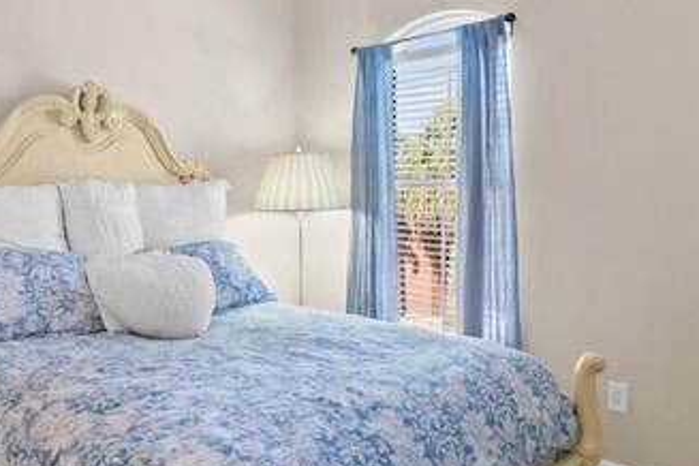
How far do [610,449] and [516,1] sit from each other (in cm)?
204

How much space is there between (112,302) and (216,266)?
0.60 metres

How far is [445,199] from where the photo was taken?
3445 millimetres

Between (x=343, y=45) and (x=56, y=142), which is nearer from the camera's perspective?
(x=56, y=142)

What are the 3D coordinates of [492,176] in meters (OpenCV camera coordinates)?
(0.68, -0.28, 3.04)

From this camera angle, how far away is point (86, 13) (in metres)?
3.04

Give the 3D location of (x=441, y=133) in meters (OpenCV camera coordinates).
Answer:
(0.49, -0.55, 3.42)

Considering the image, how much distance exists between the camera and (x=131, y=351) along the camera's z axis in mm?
2046

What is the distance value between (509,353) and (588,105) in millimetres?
1280

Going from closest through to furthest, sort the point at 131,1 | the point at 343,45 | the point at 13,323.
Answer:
the point at 13,323
the point at 131,1
the point at 343,45

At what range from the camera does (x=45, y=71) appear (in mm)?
2923

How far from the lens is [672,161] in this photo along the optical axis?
8.39 ft

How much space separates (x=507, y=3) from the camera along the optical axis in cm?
301

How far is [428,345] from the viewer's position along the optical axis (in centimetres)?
212

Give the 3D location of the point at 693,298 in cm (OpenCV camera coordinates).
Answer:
(132, 24, 254)

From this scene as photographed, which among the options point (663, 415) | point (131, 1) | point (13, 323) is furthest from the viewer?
point (131, 1)

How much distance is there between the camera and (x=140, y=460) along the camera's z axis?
51.0 inches

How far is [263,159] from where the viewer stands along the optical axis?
394 centimetres

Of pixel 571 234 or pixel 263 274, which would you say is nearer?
pixel 571 234

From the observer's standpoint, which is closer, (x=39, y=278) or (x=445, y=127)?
(x=39, y=278)

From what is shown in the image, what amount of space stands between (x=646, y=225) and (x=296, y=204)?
1.76m

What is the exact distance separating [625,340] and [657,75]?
1.10 meters

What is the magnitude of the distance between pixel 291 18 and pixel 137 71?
120 cm
